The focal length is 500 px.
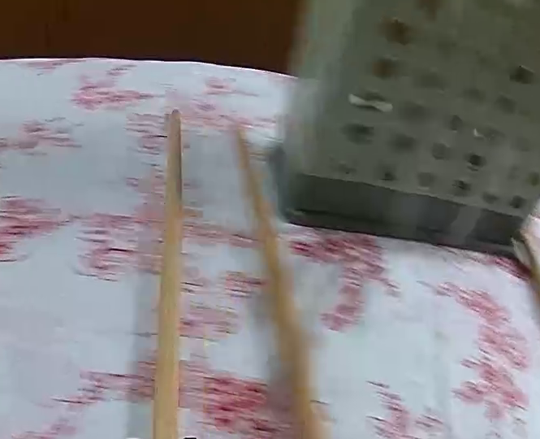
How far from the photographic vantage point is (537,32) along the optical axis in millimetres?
153

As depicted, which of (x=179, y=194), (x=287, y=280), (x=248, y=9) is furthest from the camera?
(x=248, y=9)

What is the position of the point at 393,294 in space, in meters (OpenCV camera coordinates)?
(0.048, 0.027, 0.187)

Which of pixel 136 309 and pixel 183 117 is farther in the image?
pixel 183 117

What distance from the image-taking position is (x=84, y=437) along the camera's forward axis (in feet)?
0.38

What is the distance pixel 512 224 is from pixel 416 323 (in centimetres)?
8.6

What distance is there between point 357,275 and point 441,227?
0.178 feet

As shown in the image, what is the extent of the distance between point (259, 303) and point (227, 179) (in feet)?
0.23

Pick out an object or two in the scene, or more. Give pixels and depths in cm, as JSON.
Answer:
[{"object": "chopstick", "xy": [166, 322], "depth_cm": 14.7}]

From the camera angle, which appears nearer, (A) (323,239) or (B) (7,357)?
(B) (7,357)

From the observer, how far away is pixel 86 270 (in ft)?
0.52

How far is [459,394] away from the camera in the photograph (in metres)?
0.16

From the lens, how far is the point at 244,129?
9.87 inches

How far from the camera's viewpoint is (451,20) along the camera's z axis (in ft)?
0.50

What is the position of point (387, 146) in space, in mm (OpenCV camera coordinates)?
(45, -29, 187)

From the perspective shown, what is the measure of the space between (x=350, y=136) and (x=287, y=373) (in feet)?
0.29

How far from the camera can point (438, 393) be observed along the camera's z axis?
0.512 ft

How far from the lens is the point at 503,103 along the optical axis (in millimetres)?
176
